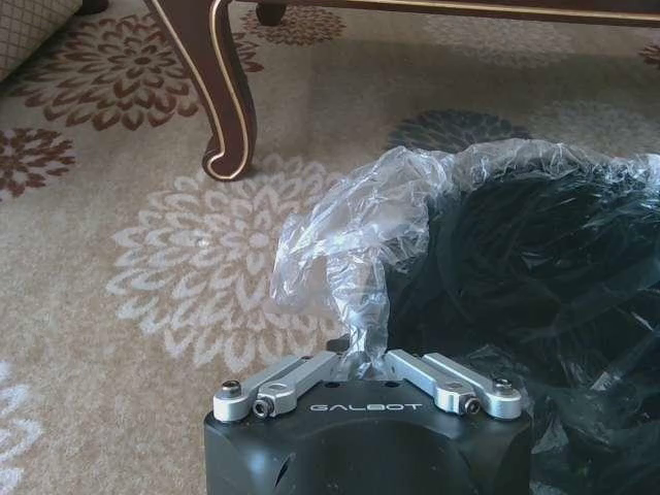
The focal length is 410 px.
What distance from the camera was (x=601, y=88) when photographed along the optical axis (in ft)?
3.47

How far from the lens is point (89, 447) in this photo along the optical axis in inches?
17.67

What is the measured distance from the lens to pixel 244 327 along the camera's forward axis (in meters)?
0.56

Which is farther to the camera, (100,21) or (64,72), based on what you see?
(100,21)

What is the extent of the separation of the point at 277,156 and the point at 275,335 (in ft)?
1.28

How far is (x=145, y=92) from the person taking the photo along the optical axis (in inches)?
36.04

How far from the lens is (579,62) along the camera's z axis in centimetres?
115.0

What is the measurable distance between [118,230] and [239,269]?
217 mm

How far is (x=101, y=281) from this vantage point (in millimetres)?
589

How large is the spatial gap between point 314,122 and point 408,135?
0.21 m

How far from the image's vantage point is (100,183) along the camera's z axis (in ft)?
2.36

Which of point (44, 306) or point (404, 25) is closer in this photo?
point (44, 306)

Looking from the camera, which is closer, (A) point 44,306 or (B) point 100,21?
(A) point 44,306

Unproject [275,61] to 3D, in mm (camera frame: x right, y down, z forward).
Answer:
(-145, -495, 1046)

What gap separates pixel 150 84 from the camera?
3.079 feet

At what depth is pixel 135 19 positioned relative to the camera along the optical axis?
1.15m

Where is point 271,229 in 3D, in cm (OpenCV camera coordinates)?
(-9.9, -3.9, 67.4)

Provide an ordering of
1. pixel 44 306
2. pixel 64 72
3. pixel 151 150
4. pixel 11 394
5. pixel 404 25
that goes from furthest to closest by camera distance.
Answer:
pixel 404 25 > pixel 64 72 > pixel 151 150 > pixel 44 306 > pixel 11 394

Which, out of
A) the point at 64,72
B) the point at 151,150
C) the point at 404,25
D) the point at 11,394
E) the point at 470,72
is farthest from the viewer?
the point at 404,25

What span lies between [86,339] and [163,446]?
0.606ft

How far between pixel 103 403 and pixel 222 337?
155 millimetres

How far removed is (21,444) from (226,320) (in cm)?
25.8

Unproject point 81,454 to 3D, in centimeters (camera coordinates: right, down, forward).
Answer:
(-27.6, 22.2, 44.4)
